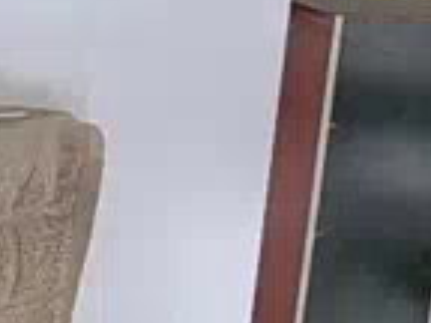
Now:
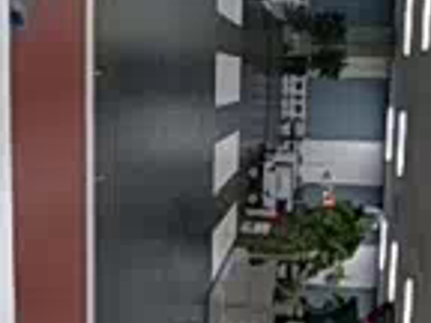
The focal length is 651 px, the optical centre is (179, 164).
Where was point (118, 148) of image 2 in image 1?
[343, 198]
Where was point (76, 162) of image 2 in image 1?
[298, 213]
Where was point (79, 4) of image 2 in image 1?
[323, 52]
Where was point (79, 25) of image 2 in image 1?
[320, 74]
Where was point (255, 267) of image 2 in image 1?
out of view
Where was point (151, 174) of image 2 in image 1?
[374, 225]
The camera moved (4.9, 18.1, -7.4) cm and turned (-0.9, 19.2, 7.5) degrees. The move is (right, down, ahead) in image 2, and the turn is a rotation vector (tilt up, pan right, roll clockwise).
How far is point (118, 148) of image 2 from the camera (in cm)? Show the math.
Match in image 1: (343, 198)
Lens distortion: small
With the camera's turn undone = (343, 198) rotated by (0.9, -19.2, -7.5) degrees = (124, 180)
Parallax in y = 180 − 148 = 32 px
Pixels from centre = 180 − 164 = 16 px
Depth = (focal length × move down − pixels from centre × move ahead) ÷ parallax = (651 × 18.1 − 16 × (-7.4)) ÷ 32 = (11783.1 − (-118.4)) ÷ 32 = 11901.5 ÷ 32 = 371.9 cm
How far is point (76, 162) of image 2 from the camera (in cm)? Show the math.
Match in image 1: (298, 213)
Lens distortion: small
With the camera's turn undone = (298, 213) rotated by (0.9, -19.2, -7.5) degrees = (83, 201)
Parallax in y = 201 − 162 = 39 px
Pixels from centre = 201 − 164 = 37 px
Depth = (focal length × move down − pixels from centre × move ahead) ÷ parallax = (651 × 18.1 − 37 × (-7.4)) ÷ 39 = (11783.1 − (-273.8)) ÷ 39 = 12056.9 ÷ 39 = 309.2 cm
